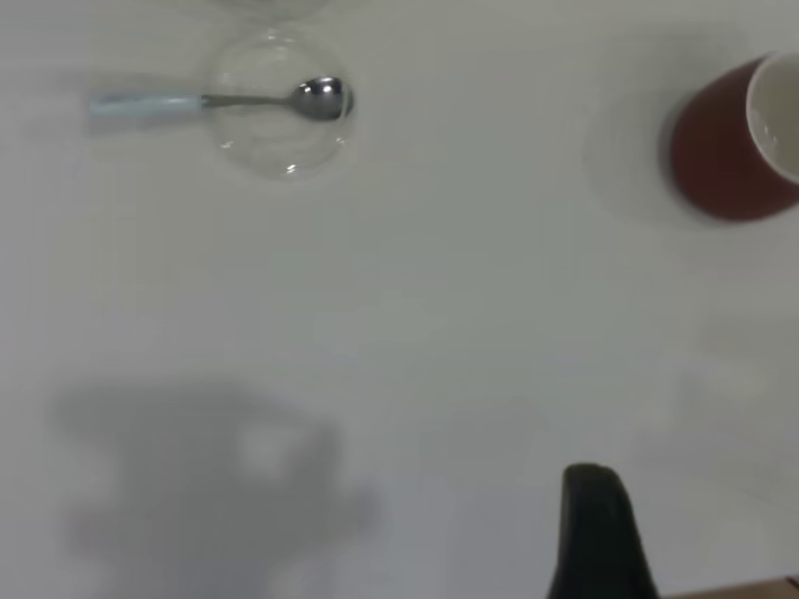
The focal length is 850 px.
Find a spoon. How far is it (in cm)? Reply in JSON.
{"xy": [318, 98], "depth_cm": 51.1}
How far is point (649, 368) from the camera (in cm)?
54.8
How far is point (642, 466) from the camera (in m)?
0.541
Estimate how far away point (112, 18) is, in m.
0.490
